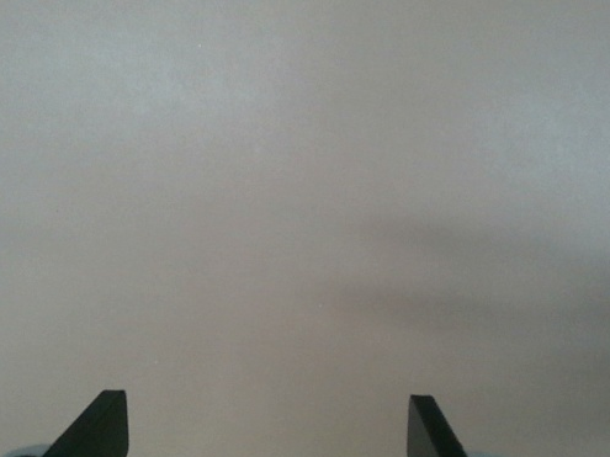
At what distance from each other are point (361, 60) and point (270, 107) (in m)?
0.120

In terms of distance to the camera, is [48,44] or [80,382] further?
[80,382]

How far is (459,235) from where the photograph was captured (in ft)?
1.965

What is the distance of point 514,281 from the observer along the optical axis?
608mm

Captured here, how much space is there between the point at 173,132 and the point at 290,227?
18.3 cm

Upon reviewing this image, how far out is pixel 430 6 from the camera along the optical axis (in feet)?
1.819

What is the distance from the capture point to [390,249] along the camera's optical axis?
23.73 inches

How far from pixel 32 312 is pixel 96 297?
91 mm

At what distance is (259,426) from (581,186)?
51.9cm

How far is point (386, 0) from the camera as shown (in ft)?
1.816

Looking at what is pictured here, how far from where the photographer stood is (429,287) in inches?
24.05

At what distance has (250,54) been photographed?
0.565m

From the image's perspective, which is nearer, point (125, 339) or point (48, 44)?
point (48, 44)

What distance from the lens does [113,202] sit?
0.595 m

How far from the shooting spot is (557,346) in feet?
2.043

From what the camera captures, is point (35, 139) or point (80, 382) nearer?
point (35, 139)

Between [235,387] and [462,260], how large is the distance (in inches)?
13.44

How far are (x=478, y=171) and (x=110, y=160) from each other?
452mm

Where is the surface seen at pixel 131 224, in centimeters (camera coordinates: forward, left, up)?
(59.9, 22.0, 0.4)

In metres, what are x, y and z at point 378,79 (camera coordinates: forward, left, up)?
(0.568, -0.087, 0.175)

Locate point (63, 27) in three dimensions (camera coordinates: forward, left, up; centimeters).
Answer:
(56.0, 28.4, 23.6)
